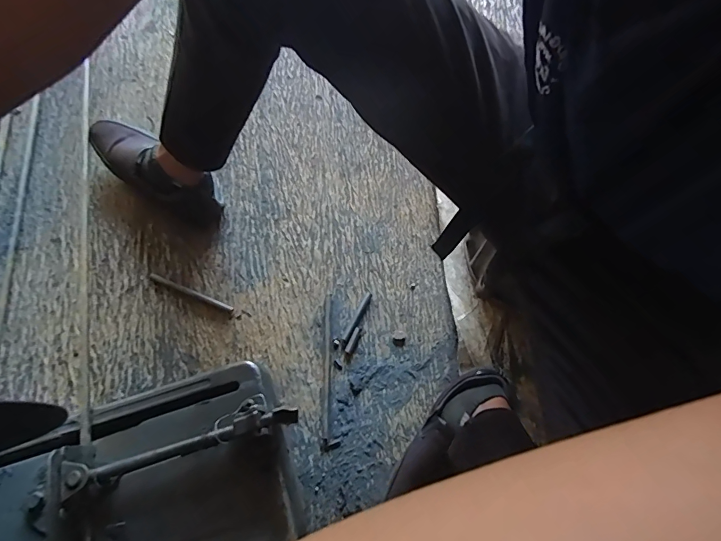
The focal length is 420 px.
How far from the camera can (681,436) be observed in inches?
2.51

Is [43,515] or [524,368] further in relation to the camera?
[524,368]

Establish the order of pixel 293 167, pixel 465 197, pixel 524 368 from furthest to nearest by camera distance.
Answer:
pixel 293 167 → pixel 524 368 → pixel 465 197

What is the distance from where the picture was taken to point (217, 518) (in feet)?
1.772

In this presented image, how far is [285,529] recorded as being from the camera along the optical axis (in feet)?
1.735

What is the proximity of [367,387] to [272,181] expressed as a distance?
1.338ft

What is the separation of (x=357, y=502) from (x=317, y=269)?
1.194 ft

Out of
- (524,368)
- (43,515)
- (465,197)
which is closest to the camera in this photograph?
(465,197)

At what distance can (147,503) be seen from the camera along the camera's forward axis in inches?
21.13

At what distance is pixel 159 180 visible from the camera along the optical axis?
0.657 meters

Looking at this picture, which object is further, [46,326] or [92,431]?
[46,326]

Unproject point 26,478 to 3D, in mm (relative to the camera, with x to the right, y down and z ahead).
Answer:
(-420, 263, 549)

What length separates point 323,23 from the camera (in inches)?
15.61

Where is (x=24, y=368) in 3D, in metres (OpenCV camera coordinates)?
(-0.515, 0.151, 0.668)

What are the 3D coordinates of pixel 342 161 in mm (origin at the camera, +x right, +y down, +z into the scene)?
(-32, -209, 805)

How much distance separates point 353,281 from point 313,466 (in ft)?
0.960

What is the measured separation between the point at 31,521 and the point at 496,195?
0.666 m

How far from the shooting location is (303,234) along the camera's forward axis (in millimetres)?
752

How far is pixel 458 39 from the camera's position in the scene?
0.400 m

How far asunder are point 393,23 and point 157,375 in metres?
0.590

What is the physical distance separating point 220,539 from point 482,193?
52.3 cm

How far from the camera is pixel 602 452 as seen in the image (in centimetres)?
7.1

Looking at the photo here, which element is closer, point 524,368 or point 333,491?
point 333,491
